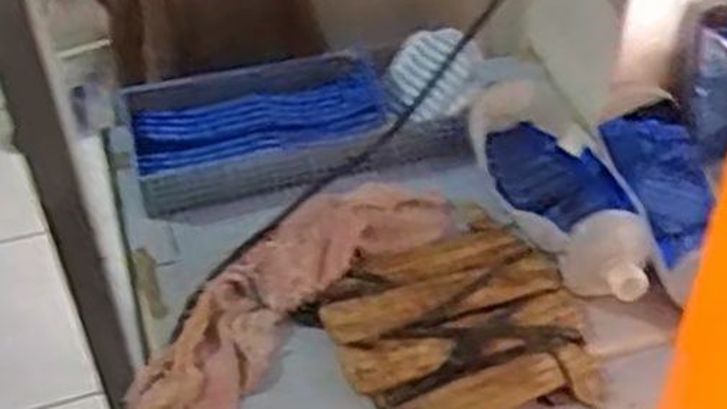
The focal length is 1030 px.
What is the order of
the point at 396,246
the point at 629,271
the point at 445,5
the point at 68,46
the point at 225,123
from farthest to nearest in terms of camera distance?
the point at 68,46
the point at 445,5
the point at 225,123
the point at 396,246
the point at 629,271

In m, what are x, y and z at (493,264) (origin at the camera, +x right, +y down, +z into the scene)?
(0.105, 0.048, 0.829)

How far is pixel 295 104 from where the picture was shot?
951mm

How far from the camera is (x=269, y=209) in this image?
0.89m

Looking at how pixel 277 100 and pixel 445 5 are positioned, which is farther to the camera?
pixel 445 5

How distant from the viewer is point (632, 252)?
2.529ft

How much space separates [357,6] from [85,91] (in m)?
1.23

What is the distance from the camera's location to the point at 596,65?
3.455 feet

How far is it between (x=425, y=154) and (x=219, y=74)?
202mm

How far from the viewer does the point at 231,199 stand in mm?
895

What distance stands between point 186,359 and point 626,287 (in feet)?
1.07

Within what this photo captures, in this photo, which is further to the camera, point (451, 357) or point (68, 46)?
point (68, 46)

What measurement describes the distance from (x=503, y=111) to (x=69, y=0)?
1874 mm

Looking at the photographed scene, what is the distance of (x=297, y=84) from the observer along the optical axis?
962 millimetres

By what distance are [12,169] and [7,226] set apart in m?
0.18

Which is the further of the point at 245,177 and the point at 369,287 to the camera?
the point at 245,177

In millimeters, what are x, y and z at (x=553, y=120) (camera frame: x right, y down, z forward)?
(182, -81, 977)

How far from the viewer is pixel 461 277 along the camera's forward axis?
2.695 ft

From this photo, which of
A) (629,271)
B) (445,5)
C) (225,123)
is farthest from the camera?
(445,5)

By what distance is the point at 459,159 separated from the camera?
0.94 metres

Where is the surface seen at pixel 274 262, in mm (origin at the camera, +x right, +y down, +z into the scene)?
(-67, 45, 817)

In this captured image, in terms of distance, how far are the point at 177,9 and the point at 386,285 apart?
43.5 centimetres

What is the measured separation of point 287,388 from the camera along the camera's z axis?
2.513 feet
